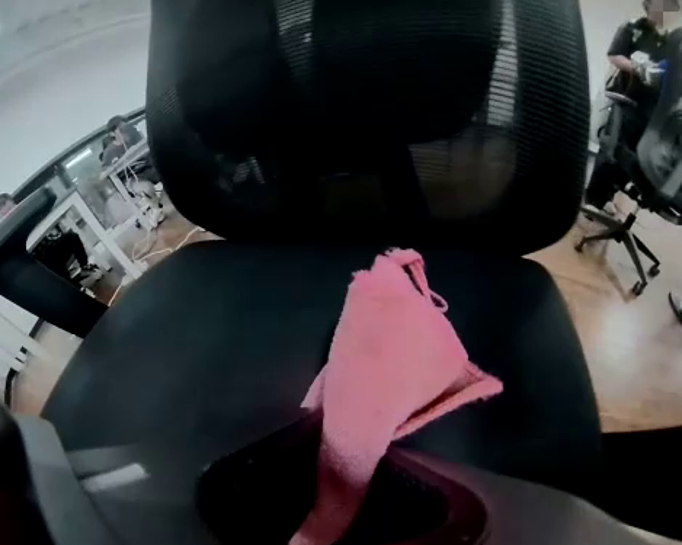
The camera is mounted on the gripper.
Of the cloth at (393, 368) and pixel (214, 160), the lower depth value goes to the cloth at (393, 368).
The distance from the camera to the seat at (204, 332) comes out to 158 millimetres.
Judging by eye, pixel (365, 406) is 77 millimetres from the camera.
